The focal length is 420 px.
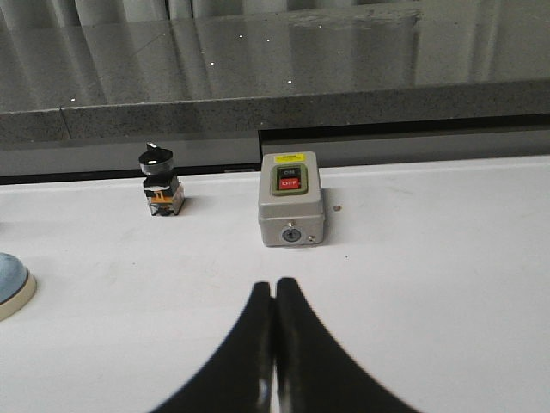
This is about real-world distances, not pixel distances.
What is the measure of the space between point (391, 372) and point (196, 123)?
13.10 inches

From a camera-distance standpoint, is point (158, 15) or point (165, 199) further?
point (158, 15)

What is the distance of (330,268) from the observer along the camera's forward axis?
0.36m

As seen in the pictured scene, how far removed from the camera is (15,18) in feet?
3.43

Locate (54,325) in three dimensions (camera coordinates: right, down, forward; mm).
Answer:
(-170, 101, 334)

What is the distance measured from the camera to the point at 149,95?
1.644ft

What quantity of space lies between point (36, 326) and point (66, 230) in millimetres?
135

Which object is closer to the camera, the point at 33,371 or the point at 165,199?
the point at 33,371

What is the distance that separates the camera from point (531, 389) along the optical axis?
260 mm

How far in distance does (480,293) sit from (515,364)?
63 millimetres

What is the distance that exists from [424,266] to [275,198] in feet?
0.46

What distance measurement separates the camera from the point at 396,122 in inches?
18.87

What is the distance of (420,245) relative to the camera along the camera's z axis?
382 millimetres

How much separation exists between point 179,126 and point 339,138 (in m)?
0.19

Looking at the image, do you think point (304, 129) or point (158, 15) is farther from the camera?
point (158, 15)

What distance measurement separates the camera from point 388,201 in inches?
17.53

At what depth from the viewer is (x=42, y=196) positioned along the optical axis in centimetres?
51.1

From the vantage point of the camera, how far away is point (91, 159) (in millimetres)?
532

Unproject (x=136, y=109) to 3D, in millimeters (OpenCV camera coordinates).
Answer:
(-154, -98, 481)

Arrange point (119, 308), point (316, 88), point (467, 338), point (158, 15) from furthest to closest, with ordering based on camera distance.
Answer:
point (158, 15), point (316, 88), point (119, 308), point (467, 338)

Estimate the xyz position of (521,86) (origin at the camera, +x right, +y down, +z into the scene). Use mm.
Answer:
(262, -116, 449)

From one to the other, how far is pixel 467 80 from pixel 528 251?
0.650 feet

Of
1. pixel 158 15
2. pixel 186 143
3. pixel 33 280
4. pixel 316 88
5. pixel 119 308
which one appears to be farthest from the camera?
pixel 158 15
